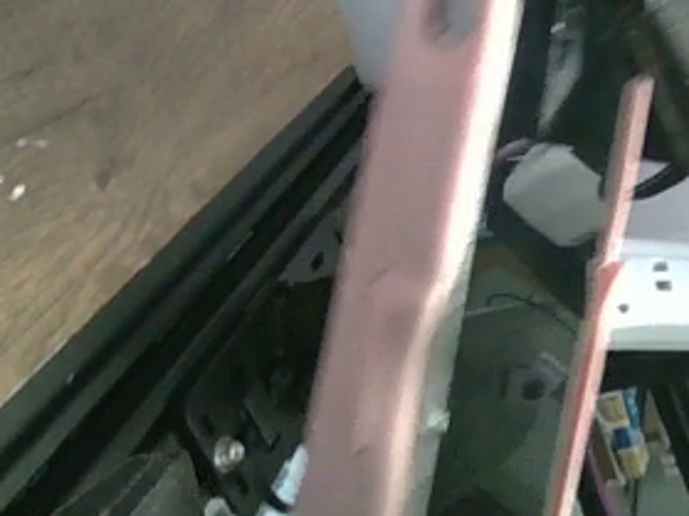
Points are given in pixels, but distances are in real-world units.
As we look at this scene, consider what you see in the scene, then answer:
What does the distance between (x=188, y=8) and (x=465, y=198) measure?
1.573 ft

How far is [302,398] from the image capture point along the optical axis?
0.53 m

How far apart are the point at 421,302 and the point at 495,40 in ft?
0.09

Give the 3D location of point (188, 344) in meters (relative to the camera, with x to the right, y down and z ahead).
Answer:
(-0.072, 0.040, 0.483)

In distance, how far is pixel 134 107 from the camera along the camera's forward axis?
485mm

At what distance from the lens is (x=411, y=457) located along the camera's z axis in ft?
0.33

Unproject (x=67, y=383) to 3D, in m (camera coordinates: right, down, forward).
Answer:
(-0.110, 0.050, 0.418)

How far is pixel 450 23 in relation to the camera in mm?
92

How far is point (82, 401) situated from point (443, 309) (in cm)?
35.0

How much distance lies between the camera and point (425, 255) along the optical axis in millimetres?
95

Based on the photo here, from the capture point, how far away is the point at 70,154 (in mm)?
442

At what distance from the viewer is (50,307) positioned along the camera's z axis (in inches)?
16.32

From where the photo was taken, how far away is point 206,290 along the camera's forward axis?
50.5cm

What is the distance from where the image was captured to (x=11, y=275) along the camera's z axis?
0.40 m

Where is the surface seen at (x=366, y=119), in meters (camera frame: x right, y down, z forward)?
(0.017, -0.102, 0.714)

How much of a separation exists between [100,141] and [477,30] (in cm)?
39.0
